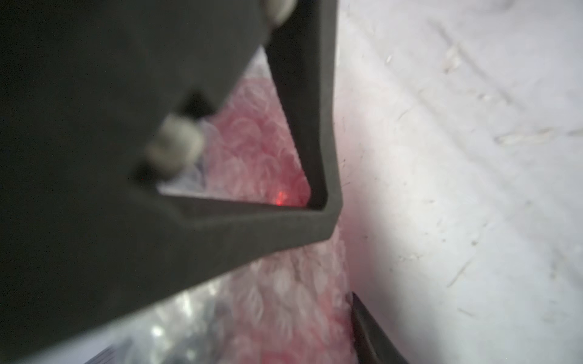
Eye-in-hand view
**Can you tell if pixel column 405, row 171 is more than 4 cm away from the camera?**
Yes.

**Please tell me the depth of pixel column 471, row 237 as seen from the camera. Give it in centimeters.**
7.0

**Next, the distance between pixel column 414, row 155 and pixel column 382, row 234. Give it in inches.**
1.3

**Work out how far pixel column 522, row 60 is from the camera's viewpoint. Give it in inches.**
2.3

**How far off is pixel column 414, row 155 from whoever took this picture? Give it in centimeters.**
7.7

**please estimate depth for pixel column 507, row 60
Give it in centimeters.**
6.0

